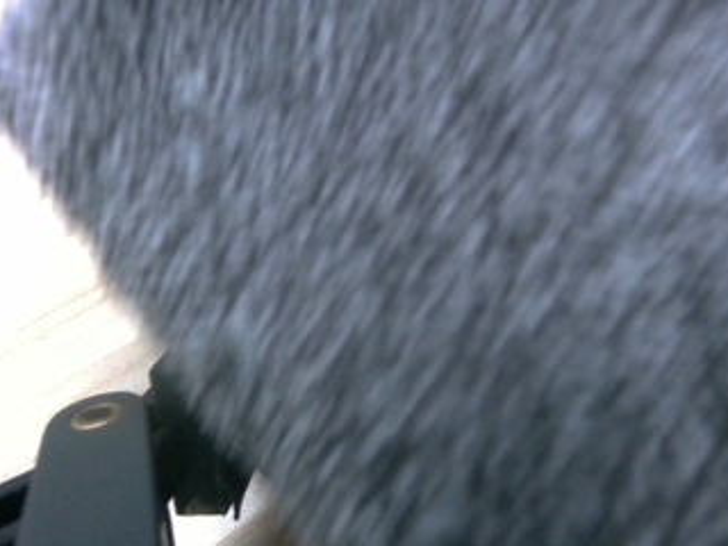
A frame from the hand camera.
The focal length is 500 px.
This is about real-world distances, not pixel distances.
> What is the distance between the spot at pixel (92, 310) and the spot at pixel (30, 317), measured point to point? No need to be exact.
roughly 14mm
> How far does the camera sit from the spot at pixel (98, 340)? No need to be exact.
About 115mm from the camera.
> need distance the spot at pixel (12, 390) to the spot at pixel (46, 265)
No need to be exact.
Best guess: 31mm.
> Taking depth into account, what's the distance between the spot at pixel (5, 369) and the spot at pixel (98, 340)? No need to be exact.
About 19mm apart.
